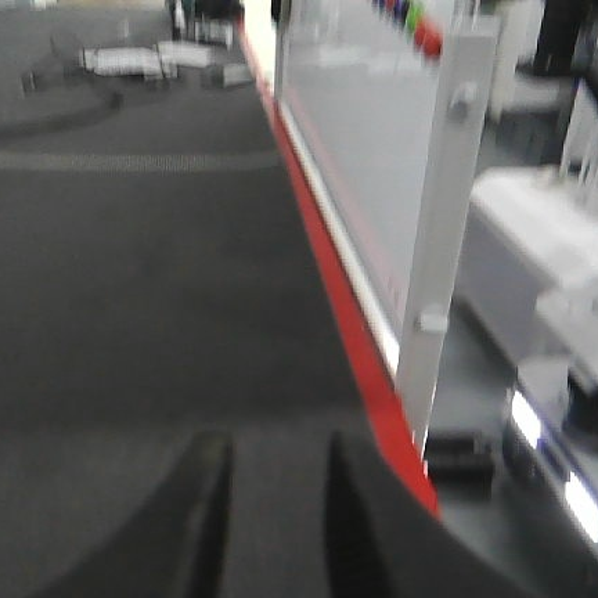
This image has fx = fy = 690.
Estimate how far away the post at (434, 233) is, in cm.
55.5
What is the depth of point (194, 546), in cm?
8.3
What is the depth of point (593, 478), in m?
1.20
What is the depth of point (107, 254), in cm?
90.6
